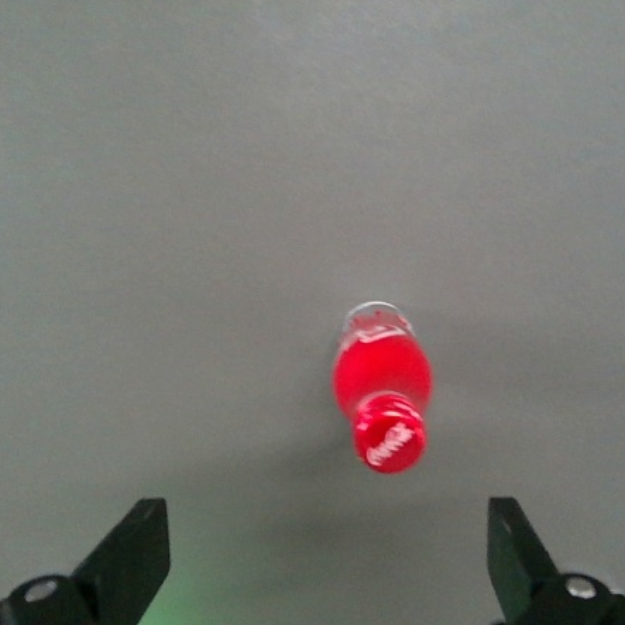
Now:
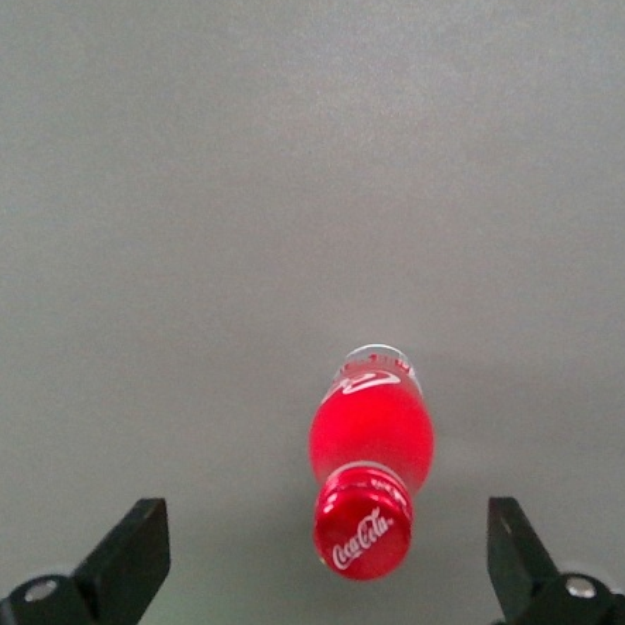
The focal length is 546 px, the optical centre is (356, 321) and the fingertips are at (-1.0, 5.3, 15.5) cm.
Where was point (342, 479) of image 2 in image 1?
[371, 403]
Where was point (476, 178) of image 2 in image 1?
[468, 160]
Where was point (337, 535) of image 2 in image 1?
[370, 441]
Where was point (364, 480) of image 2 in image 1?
[389, 403]
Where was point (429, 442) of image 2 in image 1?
[429, 383]
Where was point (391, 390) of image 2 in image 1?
[400, 339]
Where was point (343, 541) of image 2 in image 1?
[375, 444]
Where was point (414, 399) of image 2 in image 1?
[417, 348]
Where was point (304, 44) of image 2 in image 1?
[317, 35]
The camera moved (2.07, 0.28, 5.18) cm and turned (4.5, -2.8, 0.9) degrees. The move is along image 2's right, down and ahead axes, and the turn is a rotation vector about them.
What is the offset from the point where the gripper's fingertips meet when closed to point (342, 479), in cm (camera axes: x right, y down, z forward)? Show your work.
Match in image 1: (371, 403)
Lens distortion: small
With the camera's turn undone = (371, 403) rotated by (-4.5, 2.8, -0.9) degrees = (400, 447)
Shift in x = 400 - 342 = 58 px
Pixels from centre = 400 - 356 = 44 px
Depth = (focal length * move right - pixels from centre * move ahead) / shift = (546 * 2.07 - 44 * 5.18) / 58 = (1130.22 - 227.92) / 58 = 902.3 / 58 = 15.6 cm
Right of the camera = (x - centre x) * depth / focal length = (342 - 356) * 15.6 / 546 = -0.4 cm
Down from the camera = (y - centre y) * depth / focal length = (479 - 321) * 15.6 / 546 = 4.5 cm
Offset = (right, down, depth) - fingertips = (-0.4, 4.5, 15.6) - (-1.0, 5.3, 15.5) = (0.6, -0.8, 0.1) cm
If I closed now, would that point be between the fingertips? yes
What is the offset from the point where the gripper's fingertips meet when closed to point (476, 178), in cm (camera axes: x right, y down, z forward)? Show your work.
Match in image 1: (468, 160)
Lens distortion: small
With the camera's turn undone = (468, 160) rotated by (-4.5, 2.8, -0.9) degrees = (491, 202)
Shift in y = 202 - 178 = 24 px
Pixels from centre = 202 - 321 = -119 px
Depth = (focal length * move down - pixels from centre * move ahead) / shift = (546 * 0.28 - (-119) * 5.18) / 24 = (152.88 - (-616.42)) / 24 = 769.3 / 24 = 32.1 cm
Right of the camera = (x - centre x) * depth / focal length = (476 - 356) * 32.1 / 546 = 7.1 cm
Down from the camera = (y - centre y) * depth / focal length = (178 - 321) * 32.1 / 546 = -8.4 cm
Offset = (right, down, depth) - fingertips = (7.1, -8.4, 32.1) - (-1.0, 5.3, 15.5) = (8.1, -13.7, 16.6) cm
If I closed now, would that point be between the fingertips? no
